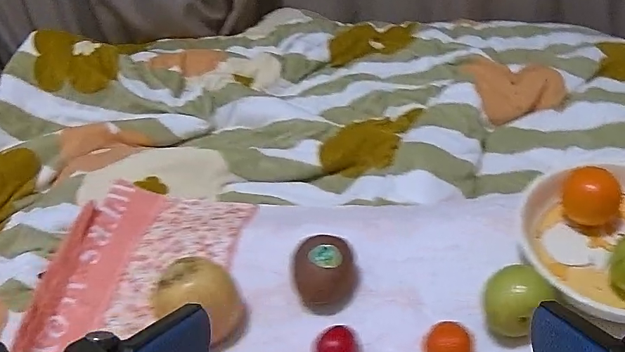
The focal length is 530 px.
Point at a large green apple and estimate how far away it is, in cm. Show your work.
Position in the image: (512, 294)
Endpoints: (490, 330), (534, 270)
Apparent size = sqrt((534 - 490)^2 + (330 - 270)^2) = 74 px
Real size ≈ 5.4 cm
Distance = focal length * real size / apparent size = 530 * 5.4 / 74 = 38.7 cm
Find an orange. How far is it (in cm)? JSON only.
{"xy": [590, 192], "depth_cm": 44.2}
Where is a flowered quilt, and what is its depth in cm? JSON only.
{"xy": [308, 110], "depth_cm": 105.1}
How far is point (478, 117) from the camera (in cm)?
93.8
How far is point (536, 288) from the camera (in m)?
0.36
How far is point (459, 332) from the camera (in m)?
0.36
